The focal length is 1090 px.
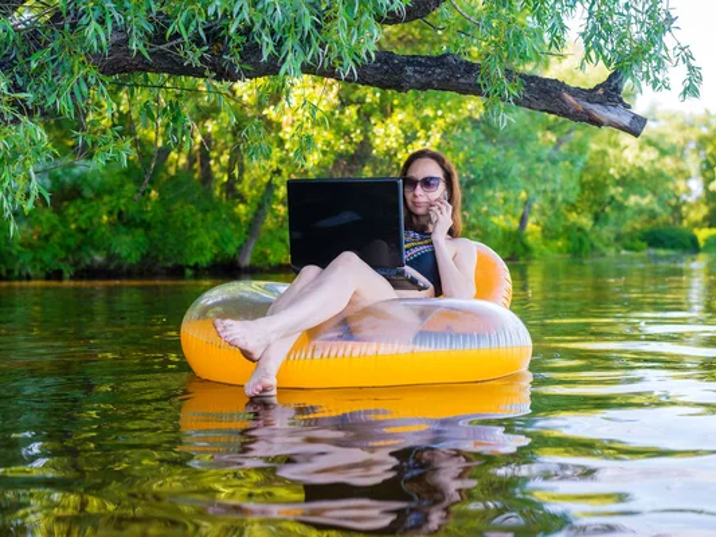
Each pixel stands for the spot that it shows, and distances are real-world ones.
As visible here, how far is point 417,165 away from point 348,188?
71 cm

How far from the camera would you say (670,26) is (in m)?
7.98

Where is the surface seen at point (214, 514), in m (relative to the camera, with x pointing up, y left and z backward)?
(-0.76, 0.44, -3.36)

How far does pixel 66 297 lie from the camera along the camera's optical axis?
16.8 metres

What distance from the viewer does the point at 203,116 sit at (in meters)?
23.0

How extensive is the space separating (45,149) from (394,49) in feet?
51.7

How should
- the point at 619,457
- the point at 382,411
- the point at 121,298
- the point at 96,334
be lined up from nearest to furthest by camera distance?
1. the point at 619,457
2. the point at 382,411
3. the point at 96,334
4. the point at 121,298

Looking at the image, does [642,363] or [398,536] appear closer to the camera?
[398,536]

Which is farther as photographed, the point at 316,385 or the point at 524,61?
the point at 524,61

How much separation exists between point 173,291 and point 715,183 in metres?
46.2

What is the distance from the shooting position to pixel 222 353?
6611 millimetres

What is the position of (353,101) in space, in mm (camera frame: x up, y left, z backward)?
(3627, 87, -23614)

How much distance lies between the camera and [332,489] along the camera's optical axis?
12.1 feet

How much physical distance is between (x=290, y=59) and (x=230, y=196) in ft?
75.3

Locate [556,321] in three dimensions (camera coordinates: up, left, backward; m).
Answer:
(-0.56, -2.09, -11.42)

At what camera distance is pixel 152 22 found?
6.75m

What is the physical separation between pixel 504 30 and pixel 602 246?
42877 millimetres

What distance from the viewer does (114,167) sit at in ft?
81.0

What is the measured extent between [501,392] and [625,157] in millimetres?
44732

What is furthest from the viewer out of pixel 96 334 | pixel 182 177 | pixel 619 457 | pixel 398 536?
pixel 182 177

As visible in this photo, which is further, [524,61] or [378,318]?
[524,61]

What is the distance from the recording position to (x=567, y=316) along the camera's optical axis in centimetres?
1218

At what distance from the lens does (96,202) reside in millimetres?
25112
